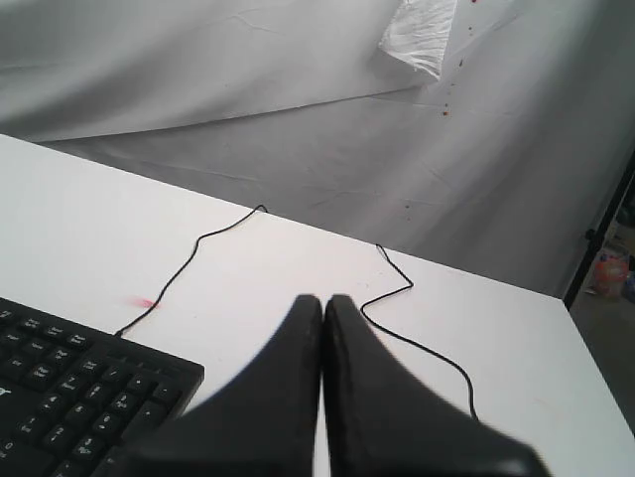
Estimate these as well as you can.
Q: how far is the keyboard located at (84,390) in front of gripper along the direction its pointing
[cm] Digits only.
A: 16.9
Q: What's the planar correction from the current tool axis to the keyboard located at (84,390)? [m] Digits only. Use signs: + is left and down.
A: 0.154, 0.149
